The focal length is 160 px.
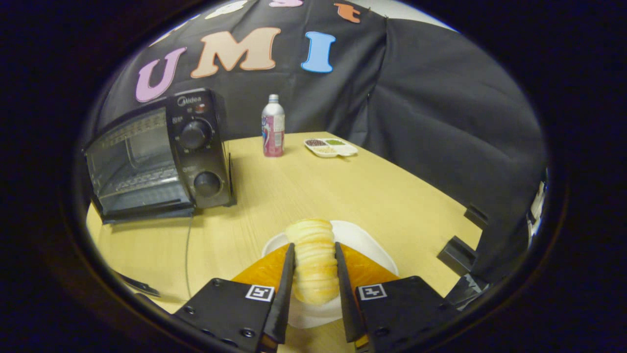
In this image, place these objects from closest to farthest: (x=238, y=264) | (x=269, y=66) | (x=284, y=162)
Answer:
(x=238, y=264) → (x=284, y=162) → (x=269, y=66)

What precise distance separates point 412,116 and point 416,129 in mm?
82

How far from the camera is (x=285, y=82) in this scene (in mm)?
561

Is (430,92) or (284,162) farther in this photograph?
(430,92)

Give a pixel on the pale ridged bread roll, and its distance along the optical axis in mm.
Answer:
(314, 260), 109 mm

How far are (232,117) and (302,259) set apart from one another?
677mm

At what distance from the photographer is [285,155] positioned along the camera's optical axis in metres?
0.451

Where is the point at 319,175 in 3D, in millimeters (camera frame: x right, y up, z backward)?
(7, 18, -355)

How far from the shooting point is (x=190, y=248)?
15.0 cm

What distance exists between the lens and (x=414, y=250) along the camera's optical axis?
0.182 metres

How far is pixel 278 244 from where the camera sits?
0.570 ft

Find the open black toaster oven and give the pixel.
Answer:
[156,157]

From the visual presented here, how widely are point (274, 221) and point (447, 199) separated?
1.268 ft

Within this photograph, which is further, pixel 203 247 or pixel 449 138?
pixel 449 138

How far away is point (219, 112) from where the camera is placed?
15.5 centimetres

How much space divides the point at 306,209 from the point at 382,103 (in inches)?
33.80

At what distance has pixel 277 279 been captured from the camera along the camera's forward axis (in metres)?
0.081

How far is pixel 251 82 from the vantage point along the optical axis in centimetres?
49.4

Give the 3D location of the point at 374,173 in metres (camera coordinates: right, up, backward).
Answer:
(0.146, 0.026, -0.382)
